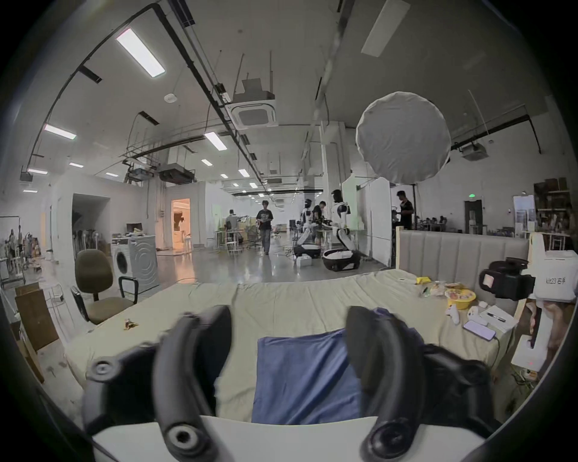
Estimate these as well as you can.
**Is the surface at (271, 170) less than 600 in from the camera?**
yes

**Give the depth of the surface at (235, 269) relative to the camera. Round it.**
approx. 378 cm

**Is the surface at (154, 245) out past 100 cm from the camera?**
yes

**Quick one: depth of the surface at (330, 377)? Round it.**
approx. 36 cm

